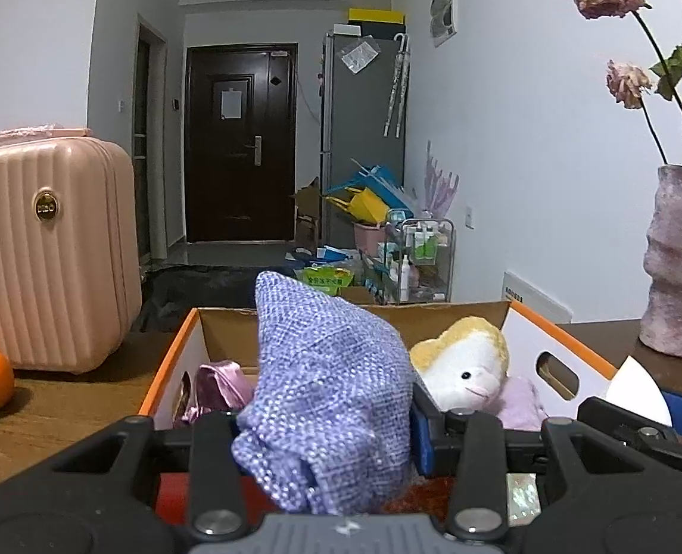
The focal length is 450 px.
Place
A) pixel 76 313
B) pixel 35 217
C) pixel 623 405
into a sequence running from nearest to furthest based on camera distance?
1. pixel 623 405
2. pixel 35 217
3. pixel 76 313

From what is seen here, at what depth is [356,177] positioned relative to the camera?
2.703 meters

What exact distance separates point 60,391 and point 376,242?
2.267 m

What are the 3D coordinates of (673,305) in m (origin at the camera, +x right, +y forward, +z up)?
(0.424, 0.453, -0.035)

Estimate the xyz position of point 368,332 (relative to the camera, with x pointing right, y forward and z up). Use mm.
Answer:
(8, 128, -16)

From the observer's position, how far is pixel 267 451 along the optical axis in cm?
8.8

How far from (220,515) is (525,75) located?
5.042 ft

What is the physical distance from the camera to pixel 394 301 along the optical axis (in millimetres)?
2154

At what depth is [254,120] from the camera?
14.520 feet

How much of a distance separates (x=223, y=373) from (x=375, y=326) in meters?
0.184

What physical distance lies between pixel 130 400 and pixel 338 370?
33.7 cm

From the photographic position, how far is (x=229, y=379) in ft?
0.935

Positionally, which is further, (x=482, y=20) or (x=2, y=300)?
(x=482, y=20)

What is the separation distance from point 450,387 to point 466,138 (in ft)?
5.785

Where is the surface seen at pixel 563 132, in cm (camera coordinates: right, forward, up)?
(62.4, 109.7, 40.9)

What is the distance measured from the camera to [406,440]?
10.9cm

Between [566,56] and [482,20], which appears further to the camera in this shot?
[482,20]

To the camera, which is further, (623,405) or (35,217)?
(35,217)

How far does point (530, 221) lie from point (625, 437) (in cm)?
131.1

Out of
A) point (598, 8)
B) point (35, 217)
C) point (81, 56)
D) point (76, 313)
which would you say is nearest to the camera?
point (598, 8)

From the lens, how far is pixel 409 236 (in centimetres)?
196.3

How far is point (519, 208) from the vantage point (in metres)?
1.401

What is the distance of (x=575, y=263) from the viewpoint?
3.539ft
